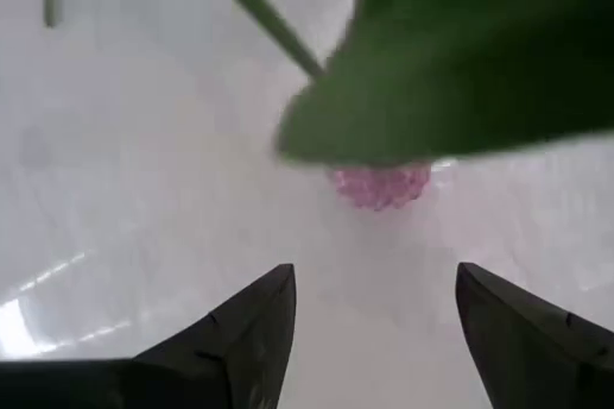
Gripper needs to go left or right to reach the pink vase at pixel [380, 188]?
right
Approach-axis distance from fingertips to the pink vase at pixel [380, 188], please. Round it.
0.14 metres
